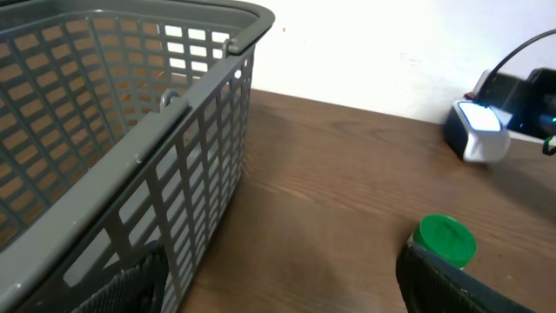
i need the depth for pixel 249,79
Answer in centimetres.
Estimated at 33.7 centimetres.

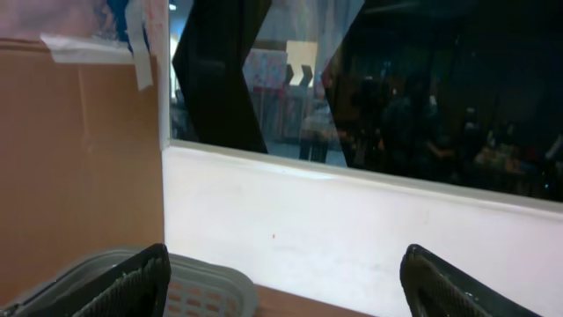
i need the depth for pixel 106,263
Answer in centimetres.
Estimated at 47.6 centimetres.

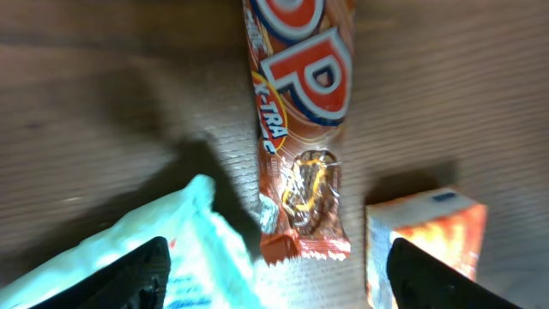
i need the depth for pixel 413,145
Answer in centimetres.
Estimated at 14.4 centimetres.

